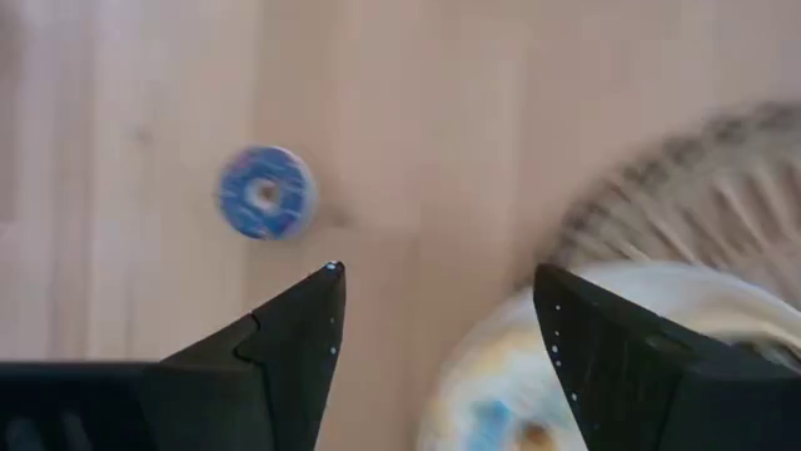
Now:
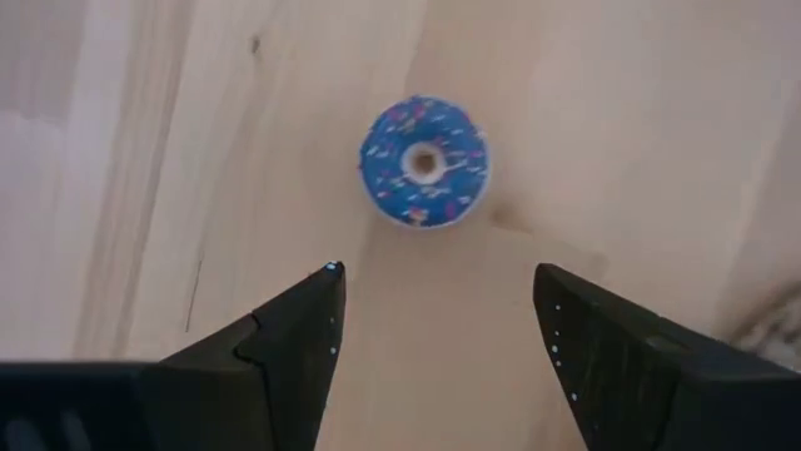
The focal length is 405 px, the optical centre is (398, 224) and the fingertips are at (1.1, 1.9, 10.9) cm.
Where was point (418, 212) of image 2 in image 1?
[265, 229]
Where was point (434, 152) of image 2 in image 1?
[271, 184]
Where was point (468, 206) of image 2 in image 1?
[300, 217]
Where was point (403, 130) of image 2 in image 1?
[242, 174]
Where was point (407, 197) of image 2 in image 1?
[255, 220]
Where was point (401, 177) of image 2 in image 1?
[247, 206]
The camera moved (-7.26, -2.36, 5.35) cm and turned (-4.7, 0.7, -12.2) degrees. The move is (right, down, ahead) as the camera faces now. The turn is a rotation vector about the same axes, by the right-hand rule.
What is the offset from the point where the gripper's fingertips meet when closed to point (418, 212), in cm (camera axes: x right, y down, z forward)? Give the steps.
Same point in image 1: (265, 229)
Lens distortion: small
With the camera's turn undone = (265, 229) rotated by (4.7, -0.7, 12.2) degrees = (264, 167)
Parallax in x = 264 - 418 = -154 px
Pixels from centre = 264 - 398 = -134 px
Depth = (focal length * move right - pixels from centre * move ahead) / parallax = (405 * (-7.26) - (-134) * 5.35) / (-154) = (-2940.3 - (-716.9)) / (-154) = -2223.4 / (-154) = 14.4 cm
Right of the camera = (x - centre x) * depth / focal length = (418 - 398) * 14.4 / 405 = 0.7 cm
Down from the camera = (y - centre y) * depth / focal length = (212 - 224) * 14.4 / 405 = -0.4 cm
From the fingertips = (right, down, depth) - fingertips = (0.7, -0.4, 14.4) - (1.1, 1.9, 10.9) = (-0.4, -2.3, 3.5) cm
Would closing now pinch that exact spot? no
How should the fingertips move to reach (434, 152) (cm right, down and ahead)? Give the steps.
Same point in image 1: (271, 184)
Lens distortion: small
With the camera's turn undone = (271, 184) rotated by (4.7, -0.7, 12.2) degrees = (279, 123)
Parallax in x = 279 - 434 = -155 px
Pixels from centre = 279 - 398 = -119 px
Depth = (focal length * move right - pixels from centre * move ahead) / parallax = (405 * (-7.26) - (-119) * 5.35) / (-155) = (-2940.3 - (-636.65)) / (-155) = -2303.65 / (-155) = 14.9 cm
Right of the camera = (x - centre x) * depth / focal length = (434 - 398) * 14.9 / 405 = 1.3 cm
Down from the camera = (y - centre y) * depth / focal length = (152 - 224) * 14.9 / 405 = -2.6 cm
From the fingertips = (right, down, depth) - fingertips = (1.3, -2.6, 14.9) - (1.1, 1.9, 10.9) = (0.2, -4.5, 4.0) cm
Would closing now pinch that exact spot? no
